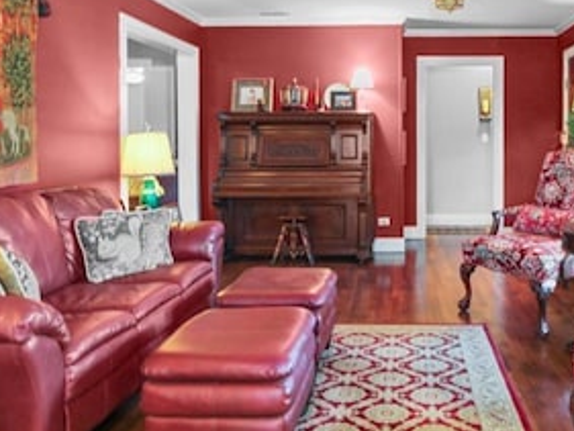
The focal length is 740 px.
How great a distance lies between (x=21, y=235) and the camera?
359cm

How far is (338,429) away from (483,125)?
299 inches

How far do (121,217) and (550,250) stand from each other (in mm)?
2419

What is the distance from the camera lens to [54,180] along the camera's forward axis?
457 cm

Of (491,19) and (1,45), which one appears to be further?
(491,19)

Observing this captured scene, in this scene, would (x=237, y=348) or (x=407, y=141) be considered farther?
(x=407, y=141)

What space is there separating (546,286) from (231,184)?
3.60 metres

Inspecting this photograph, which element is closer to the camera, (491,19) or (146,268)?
(146,268)

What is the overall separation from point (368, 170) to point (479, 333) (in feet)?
9.79

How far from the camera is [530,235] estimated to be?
4604mm

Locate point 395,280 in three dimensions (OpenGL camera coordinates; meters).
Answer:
(0.90, -0.54, -6.04)

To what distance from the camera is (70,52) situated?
475cm

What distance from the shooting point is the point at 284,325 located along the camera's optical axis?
9.19 ft

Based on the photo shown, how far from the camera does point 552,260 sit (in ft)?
13.4

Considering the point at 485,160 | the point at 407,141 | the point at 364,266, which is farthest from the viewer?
the point at 485,160

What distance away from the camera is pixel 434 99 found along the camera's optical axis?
991 centimetres

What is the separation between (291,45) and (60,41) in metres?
3.22

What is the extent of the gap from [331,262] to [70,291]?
3.67 meters

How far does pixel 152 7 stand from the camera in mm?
6236

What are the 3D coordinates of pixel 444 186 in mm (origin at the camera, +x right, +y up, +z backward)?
(2172, 393, -9952)

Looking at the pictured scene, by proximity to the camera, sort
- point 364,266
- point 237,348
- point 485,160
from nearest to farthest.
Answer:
point 237,348 → point 364,266 → point 485,160

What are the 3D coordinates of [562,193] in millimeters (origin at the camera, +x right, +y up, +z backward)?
(1904, 155, -4901)

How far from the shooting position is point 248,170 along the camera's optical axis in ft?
23.4
